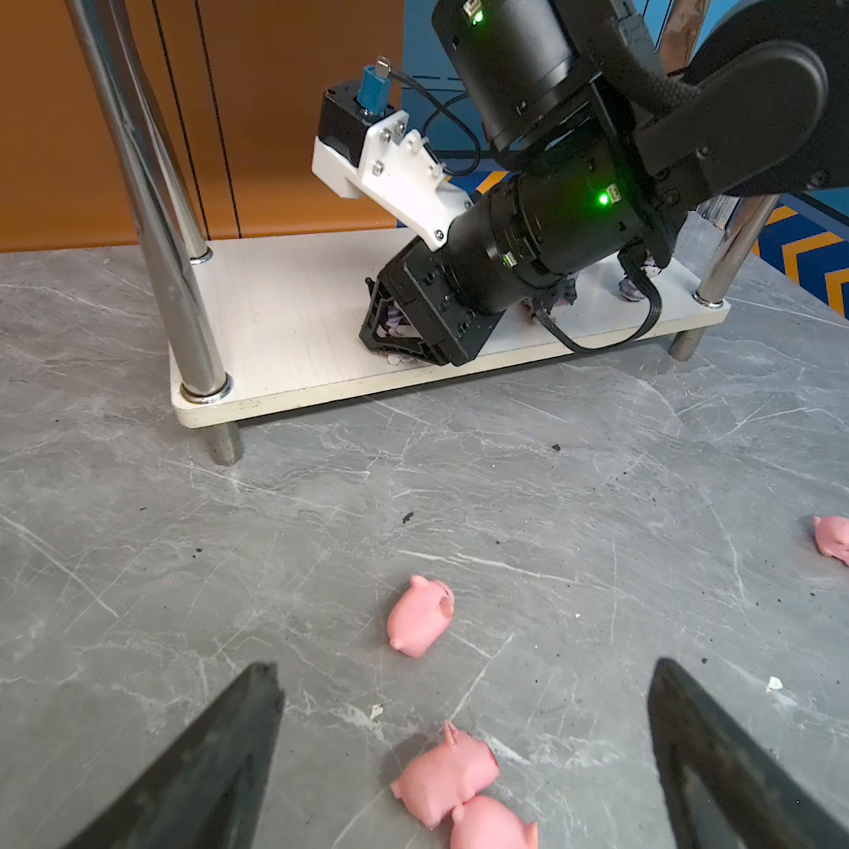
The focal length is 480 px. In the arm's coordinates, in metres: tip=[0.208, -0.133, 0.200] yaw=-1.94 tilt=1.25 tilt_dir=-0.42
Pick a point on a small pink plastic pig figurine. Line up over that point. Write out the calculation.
Small pink plastic pig figurine: pixel (453, 770)
Going straight down, the gripper lands at: (396, 830)
Error right in the picture ~ 0.023 m
Error up in the picture ~ 0.018 m
Picture right, in the arm's axes = (cos(yaw), sin(yaw)) = (cos(-1.94), sin(-1.94)) = (-0.361, -0.933)
Picture up, in the arm's axes = (-sin(yaw), cos(yaw)) = (0.933, -0.361)
Move = error right * picture right + error up * picture up = 0.023 * (-0.361, -0.933) + 0.018 * (0.933, -0.361) = (0.008, -0.028) m
Goal = tip + move = (0.208, -0.133) + (0.008, -0.028) = (0.216, -0.161) m
Distance to move = sqrt(0.008**2 + (-0.028)**2) = 0.029 m
Lined up before the move (within 0.02 m)? 0.029 >= 0.02, so no
